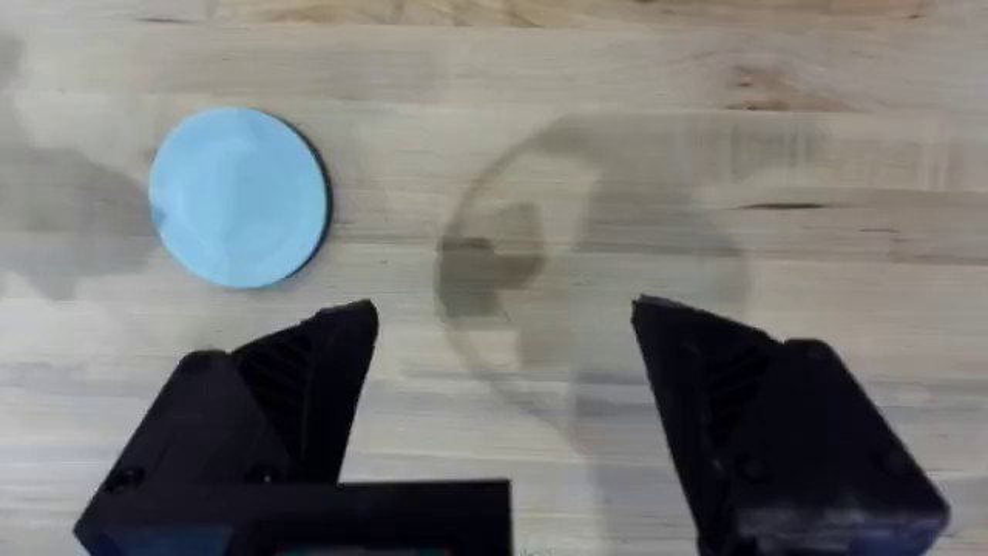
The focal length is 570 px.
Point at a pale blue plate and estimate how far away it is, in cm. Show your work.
Position in the image: (240, 196)
Opposite edges: (148, 198), (331, 198)
Size in pixels = 331 − 148 = 183 px
Real size ≈ 12.0 cm
Depth = focal length × real size ÷ size in pixels = 570 × 12.0 ÷ 183 = 37.4 cm
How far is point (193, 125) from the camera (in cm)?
35.8
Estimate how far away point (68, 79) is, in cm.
36.0
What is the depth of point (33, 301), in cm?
38.4
